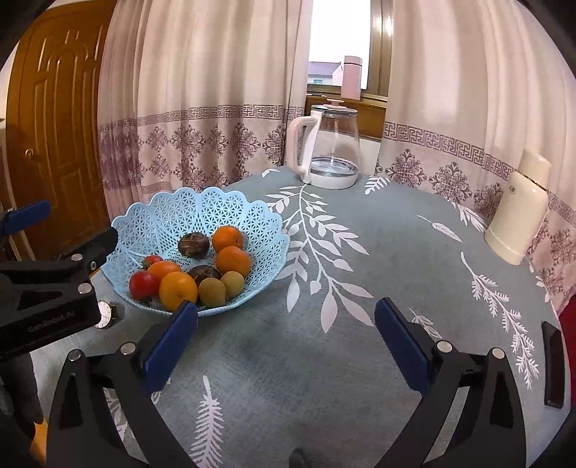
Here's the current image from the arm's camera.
| the spot at (241, 311) depth value (centimeters) | 21.1 |
| the spot at (140, 255) → the spot at (205, 301) length (centimeters) | 12.4 |
| camera-to-spot at (193, 365) distance (centimeters) | 15.6 |
| the spot at (205, 301) depth (from camera) (centimeters) | 18.2 |
| the spot at (130, 196) depth estimate (centimeters) | 119.1 |
